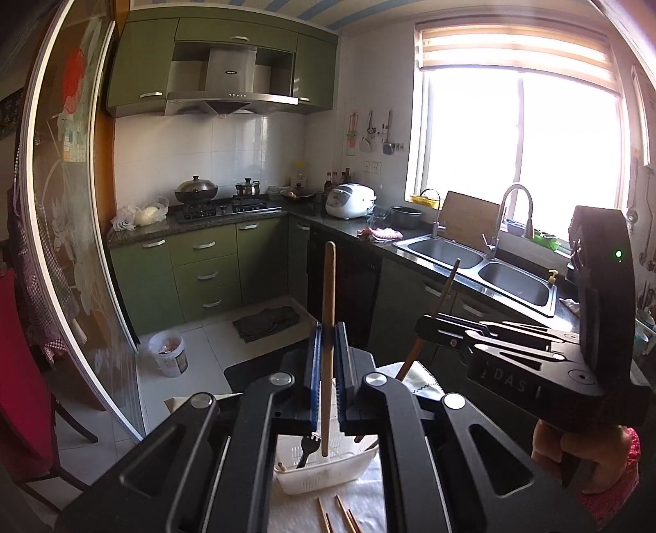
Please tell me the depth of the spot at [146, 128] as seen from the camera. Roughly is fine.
4 feet

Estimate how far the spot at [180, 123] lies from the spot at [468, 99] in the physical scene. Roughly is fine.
7 feet

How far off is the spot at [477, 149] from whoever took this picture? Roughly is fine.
4 feet

